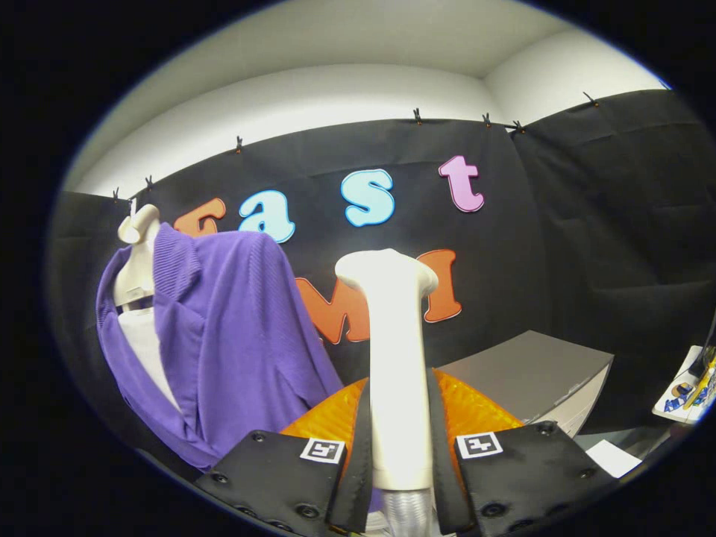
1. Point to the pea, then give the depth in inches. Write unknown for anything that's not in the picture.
unknown
2. Can you see the grey box? (yes/no)
Yes.
3. Assess if the spot at pixel column 483, row 185 is at a larger distance from the camera than the spot at pixel column 265, row 239. (yes/no)
Yes.
4. Point to a purple knitted cardigan. Write unknown for anything that's not in the picture.
column 232, row 343
